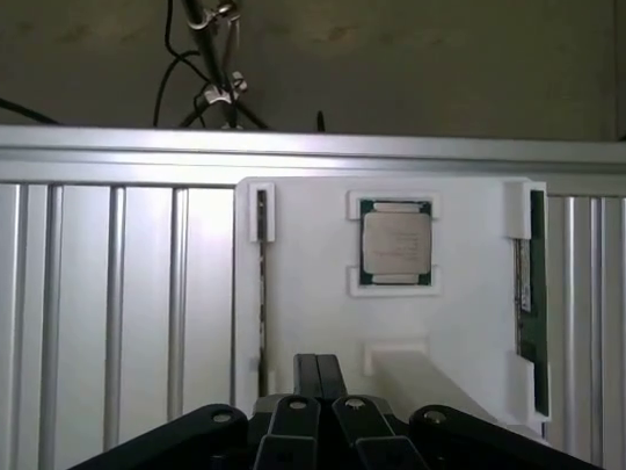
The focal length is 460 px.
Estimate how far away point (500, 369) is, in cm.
28.9
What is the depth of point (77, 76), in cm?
111.8
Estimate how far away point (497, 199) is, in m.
0.294
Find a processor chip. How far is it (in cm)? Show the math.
Position in the image: (395, 226)
Edges: (395, 201), (395, 284)
Size in pixels = 284 - 201 = 83 px
Physical size: about 5.1 cm
Depth = focal length * physical size / size in pixels = 460 * 5.1 / 83 = 28.3 cm
